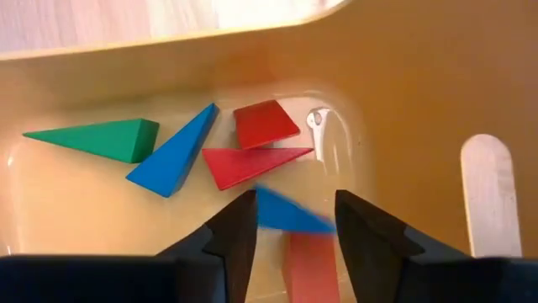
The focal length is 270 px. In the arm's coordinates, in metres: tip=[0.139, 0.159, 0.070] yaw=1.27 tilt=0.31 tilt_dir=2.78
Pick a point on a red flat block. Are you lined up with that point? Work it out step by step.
Red flat block: pixel (311, 261)
Where the gripper would land: (284, 174)
Offset right in the image ≈ 0.013 m
Offset up in the image ≈ -0.046 m
Image right, in the arm's axes = (cos(yaw), sin(yaw)) = (cos(1.27), sin(1.27)) = (0.296, 0.955)
Image up, in the arm's axes = (-sin(yaw), cos(yaw)) = (-0.955, 0.296)
Move = offset right × image right + offset up × image up = 0.013 × (0.296, 0.955) + (-0.046) × (-0.955, 0.296) = (0.048, -0.001) m
Goal = tip + move = (0.139, 0.159) + (0.048, -0.001) = (0.187, 0.158) m
Distance to move = √(0.048² + (-0.001)²) = 0.048 m
Lined up (within 0.02 m)? 0.048 ≥ 0.02, so no
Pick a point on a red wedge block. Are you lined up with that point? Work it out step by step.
Red wedge block: pixel (251, 162)
Where the gripper would land: (284, 174)
Offset right in the image ≈ -0.020 m
Offset up in the image ≈ 0.011 m
Image right, in the arm's axes = (cos(yaw), sin(yaw)) = (cos(1.27), sin(1.27)) = (0.296, 0.955)
Image up, in the arm's axes = (-sin(yaw), cos(yaw)) = (-0.955, 0.296)
Move = offset right × image right + offset up × image up = -0.020 × (0.296, 0.955) + 0.011 × (-0.955, 0.296) = (-0.016, -0.016) m
Goal = tip + move = (0.139, 0.159) + (-0.016, -0.016) = (0.123, 0.143) m
Distance to move = √((-0.016)² + (-0.016)²) = 0.023 m
Lined up (within 0.02 m)? 0.023 ≥ 0.02, so no
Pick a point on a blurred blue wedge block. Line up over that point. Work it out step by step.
Blurred blue wedge block: pixel (289, 214)
Where the gripper would land: (284, 174)
Offset right in the image ≈ 0.001 m
Offset up in the image ≈ -0.019 m
Image right, in the arm's axes = (cos(yaw), sin(yaw)) = (cos(1.27), sin(1.27)) = (0.296, 0.955)
Image up, in the arm's axes = (-sin(yaw), cos(yaw)) = (-0.955, 0.296)
Move = offset right × image right + offset up × image up = 0.001 × (0.296, 0.955) + (-0.019) × (-0.955, 0.296) = (0.018, -0.005) m
Goal = tip + move = (0.139, 0.159) + (0.018, -0.005) = (0.157, 0.154) m
Distance to move = √(0.018² + (-0.005)²) = 0.019 m
Lined up to begin with (within 0.02 m)? 0.019 < 0.02, so yes
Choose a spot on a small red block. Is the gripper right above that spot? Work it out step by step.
Small red block: pixel (265, 122)
Where the gripper would land: (284, 174)
Offset right in the image ≈ -0.013 m
Offset up in the image ≈ 0.033 m
Image right, in the arm's axes = (cos(yaw), sin(yaw)) = (cos(1.27), sin(1.27)) = (0.296, 0.955)
Image up, in the arm's axes = (-sin(yaw), cos(yaw)) = (-0.955, 0.296)
Move = offset right × image right + offset up × image up = -0.013 × (0.296, 0.955) + 0.033 × (-0.955, 0.296) = (-0.035, -0.003) m
Goal = tip + move = (0.139, 0.159) + (-0.035, -0.003) = (0.104, 0.156) m
Distance to move = √((-0.035)² + (-0.003)²) = 0.035 m
Lined up (within 0.02 m)? 0.035 ≥ 0.02, so no
